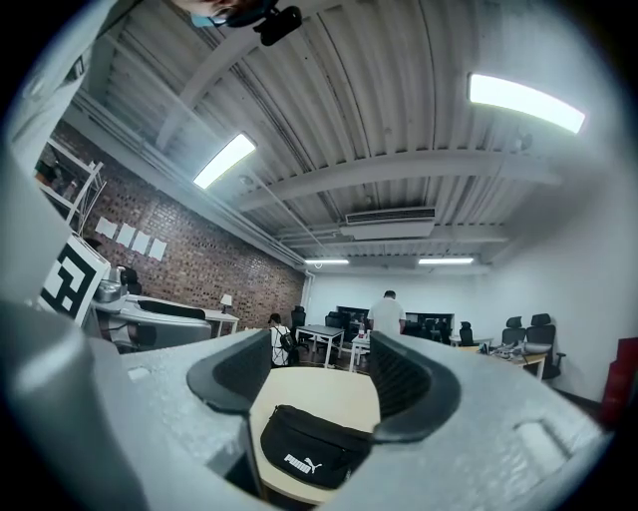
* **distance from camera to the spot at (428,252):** 3.64 m
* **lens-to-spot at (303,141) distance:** 1.55 m
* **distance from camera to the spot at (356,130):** 1.34 m
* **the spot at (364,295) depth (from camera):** 4.52 m
